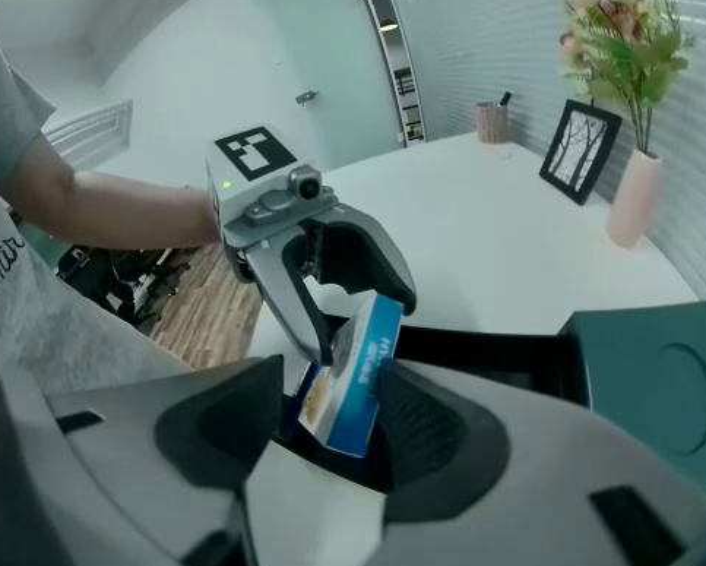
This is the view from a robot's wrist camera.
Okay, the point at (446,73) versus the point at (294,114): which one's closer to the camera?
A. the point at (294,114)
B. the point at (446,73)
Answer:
B
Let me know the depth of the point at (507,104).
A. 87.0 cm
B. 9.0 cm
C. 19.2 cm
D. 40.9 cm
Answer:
D
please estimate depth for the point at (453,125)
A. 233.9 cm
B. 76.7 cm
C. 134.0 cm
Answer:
B
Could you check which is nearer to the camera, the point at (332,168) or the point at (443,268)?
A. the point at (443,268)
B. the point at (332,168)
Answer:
A
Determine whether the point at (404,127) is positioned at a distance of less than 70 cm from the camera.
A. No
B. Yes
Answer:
A
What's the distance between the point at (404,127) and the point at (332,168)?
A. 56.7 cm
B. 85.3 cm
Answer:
B
